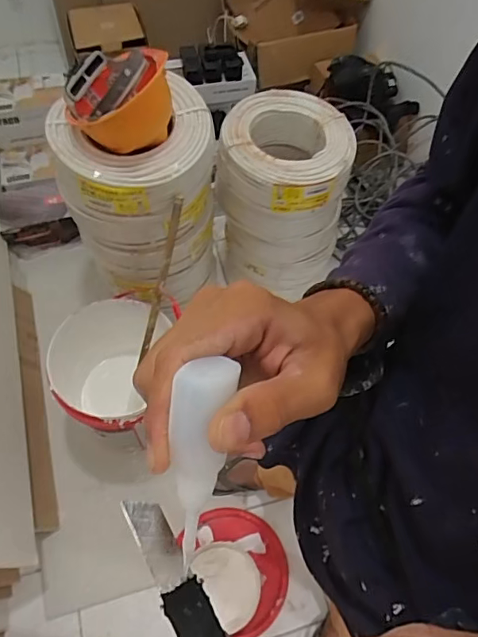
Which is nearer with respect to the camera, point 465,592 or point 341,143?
point 465,592

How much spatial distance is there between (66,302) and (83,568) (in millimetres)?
836

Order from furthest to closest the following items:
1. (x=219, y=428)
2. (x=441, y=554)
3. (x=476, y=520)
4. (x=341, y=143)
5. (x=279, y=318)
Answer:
(x=341, y=143) > (x=441, y=554) > (x=476, y=520) > (x=279, y=318) > (x=219, y=428)

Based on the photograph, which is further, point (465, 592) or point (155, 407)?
point (465, 592)

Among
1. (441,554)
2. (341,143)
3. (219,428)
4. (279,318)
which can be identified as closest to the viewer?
(219,428)

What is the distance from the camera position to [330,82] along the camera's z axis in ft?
5.793

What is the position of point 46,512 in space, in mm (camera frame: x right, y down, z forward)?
(-520, 524, 1321)

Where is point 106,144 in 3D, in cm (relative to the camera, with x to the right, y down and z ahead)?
(-28.3, -37.2, 104.5)

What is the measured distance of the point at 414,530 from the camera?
35.1 centimetres

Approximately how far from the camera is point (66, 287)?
170.1 centimetres

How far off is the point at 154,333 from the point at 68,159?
450mm

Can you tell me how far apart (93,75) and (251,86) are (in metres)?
0.931

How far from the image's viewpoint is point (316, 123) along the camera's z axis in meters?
1.261

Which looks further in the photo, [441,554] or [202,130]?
[202,130]

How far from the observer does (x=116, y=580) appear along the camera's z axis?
4.259 ft

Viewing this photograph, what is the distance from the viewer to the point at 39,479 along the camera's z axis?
135.8 cm

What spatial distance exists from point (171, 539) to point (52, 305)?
5.076 feet

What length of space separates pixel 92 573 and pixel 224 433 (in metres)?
1.334

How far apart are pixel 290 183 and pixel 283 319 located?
98.9 cm

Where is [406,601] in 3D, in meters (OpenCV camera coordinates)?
(0.133, 0.224, 0.387)

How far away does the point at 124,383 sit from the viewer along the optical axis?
4.708ft

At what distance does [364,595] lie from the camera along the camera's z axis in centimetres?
43.0

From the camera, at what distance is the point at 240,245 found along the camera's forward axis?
1479 mm
